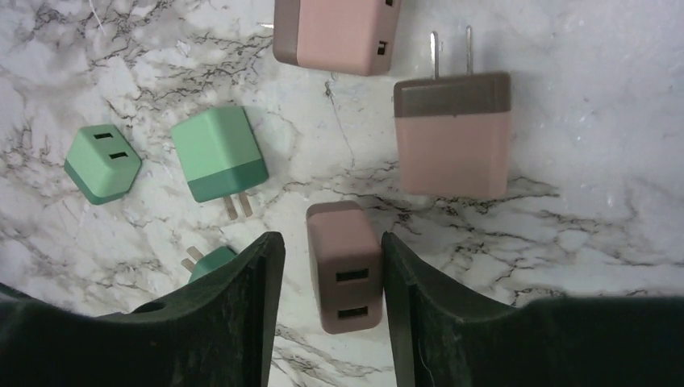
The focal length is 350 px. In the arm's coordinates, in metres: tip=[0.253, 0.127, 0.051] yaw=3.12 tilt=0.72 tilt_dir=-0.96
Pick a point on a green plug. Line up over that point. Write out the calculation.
Green plug: pixel (217, 149)
Spot straight below the gripper: (331, 239)
Gap right in the picture ≈ -0.073 m
Gap up in the picture ≈ 0.032 m
Picture right, in the arm's axes = (cos(yaw), sin(yaw)) = (cos(3.12), sin(3.12)) = (-1.000, 0.022)
Picture up, in the arm's axes = (-sin(yaw), cos(yaw)) = (-0.022, -1.000)
Move = gap right × picture right + gap up × picture up = -0.073 × (-1.000, 0.022) + 0.032 × (-0.022, -1.000) = (0.072, -0.034) m
Target = tip + move = (0.253, 0.127) + (0.072, -0.034) = (0.325, 0.093) m
Length of the move = √(0.072² + (-0.034)²) = 0.080 m
Lined up before the move (within 0.02 m)? 0.080 ≥ 0.02, so no
